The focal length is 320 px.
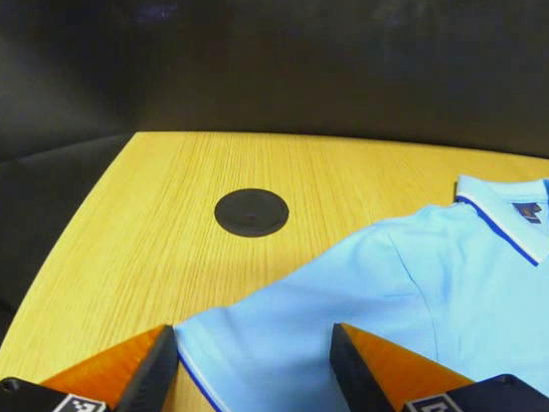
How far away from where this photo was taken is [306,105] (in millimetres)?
300

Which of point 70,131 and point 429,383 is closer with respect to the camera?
point 429,383

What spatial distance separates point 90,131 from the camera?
28.9 cm

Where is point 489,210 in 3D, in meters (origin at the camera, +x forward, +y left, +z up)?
(0.211, -0.171, -0.005)

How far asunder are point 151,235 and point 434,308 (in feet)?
0.56

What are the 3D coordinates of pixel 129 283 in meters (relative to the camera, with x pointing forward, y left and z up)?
(0.150, 0.075, -0.046)

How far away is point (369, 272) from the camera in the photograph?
0.17 metres

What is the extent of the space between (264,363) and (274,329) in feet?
0.07

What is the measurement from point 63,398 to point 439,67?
37.5cm

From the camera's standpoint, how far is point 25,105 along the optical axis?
0.798 feet

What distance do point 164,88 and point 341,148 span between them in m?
0.19

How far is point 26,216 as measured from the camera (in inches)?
12.54

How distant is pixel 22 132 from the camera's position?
0.26 metres

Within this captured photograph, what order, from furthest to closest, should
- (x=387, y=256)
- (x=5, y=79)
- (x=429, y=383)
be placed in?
(x=5, y=79) > (x=387, y=256) > (x=429, y=383)

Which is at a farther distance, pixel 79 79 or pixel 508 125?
pixel 508 125

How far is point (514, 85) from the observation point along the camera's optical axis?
0.857 ft

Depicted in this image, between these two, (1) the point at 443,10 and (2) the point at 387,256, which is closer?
(2) the point at 387,256

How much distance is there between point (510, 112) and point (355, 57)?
8.26 inches

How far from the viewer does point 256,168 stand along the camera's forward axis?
0.25 meters

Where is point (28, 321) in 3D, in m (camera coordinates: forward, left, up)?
(0.118, 0.127, -0.070)

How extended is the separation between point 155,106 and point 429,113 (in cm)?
28.6

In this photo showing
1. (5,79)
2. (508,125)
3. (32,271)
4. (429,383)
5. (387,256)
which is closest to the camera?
(429,383)

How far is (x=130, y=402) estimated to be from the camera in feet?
0.24
